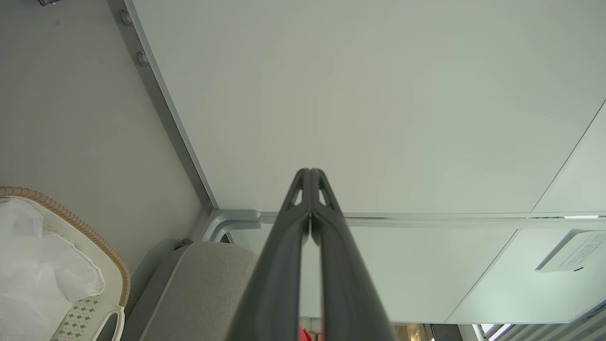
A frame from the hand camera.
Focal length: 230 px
Euclidean the surface at (323,148)–the surface at (121,254)	22.8 inches
nearer item, the surface at (486,216) vs the surface at (282,43)	the surface at (282,43)
the surface at (470,286) depth	38.1 inches
farther item, the surface at (517,244) vs the surface at (323,148)	the surface at (517,244)
the surface at (121,254) distance from viewpoint	21.4 inches
lens-to-surface at (338,129) distance	24.5 inches
the surface at (282,43) ↔ the surface at (486,216) distance	32.3 inches
